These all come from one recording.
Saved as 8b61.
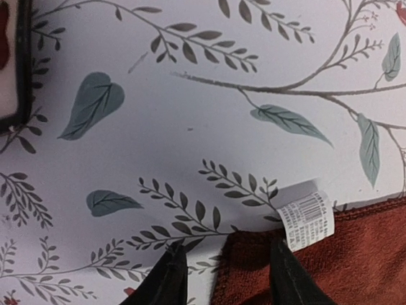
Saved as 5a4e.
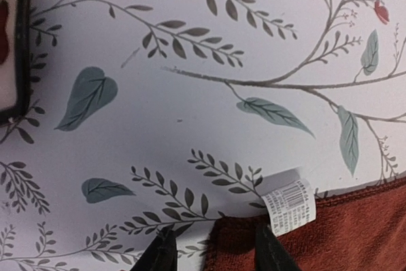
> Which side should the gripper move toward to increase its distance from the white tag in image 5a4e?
Left
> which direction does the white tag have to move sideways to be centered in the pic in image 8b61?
Left
